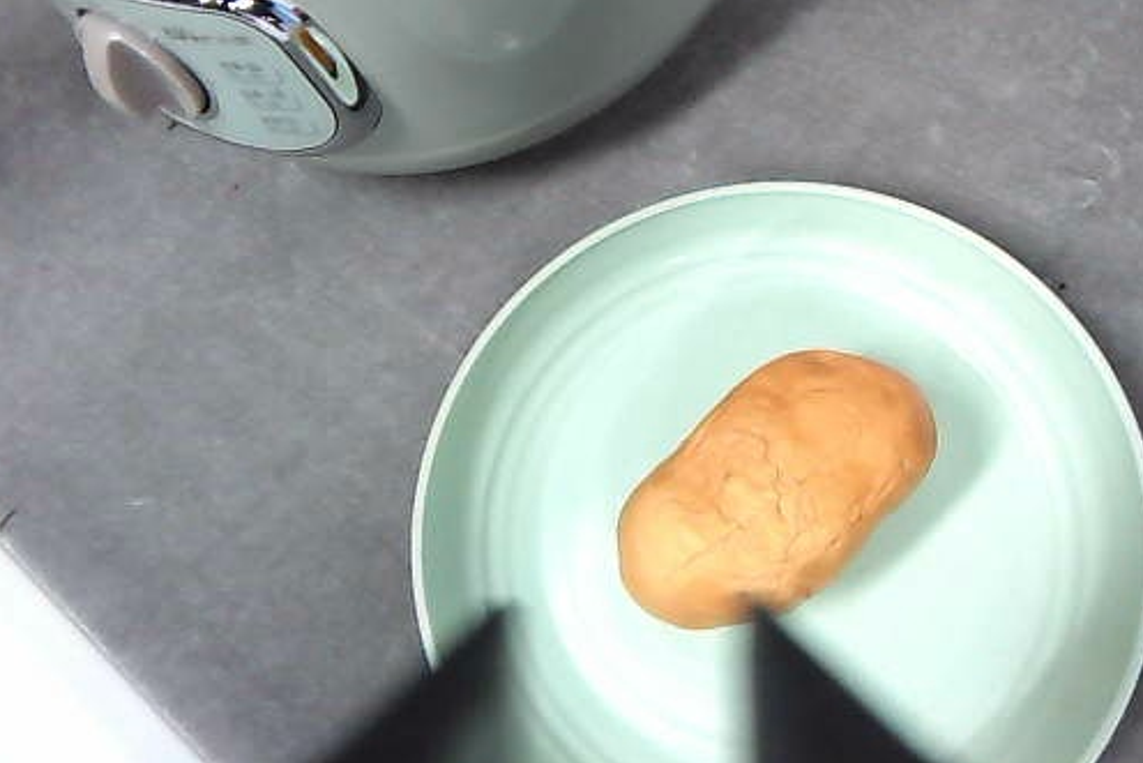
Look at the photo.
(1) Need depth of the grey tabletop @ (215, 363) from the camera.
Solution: Approx. 366 millimeters
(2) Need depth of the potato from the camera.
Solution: Approx. 253 millimeters
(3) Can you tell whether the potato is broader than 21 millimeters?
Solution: Yes
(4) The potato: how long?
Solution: Approx. 88 millimeters
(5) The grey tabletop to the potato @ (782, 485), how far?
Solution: Approx. 216 millimeters
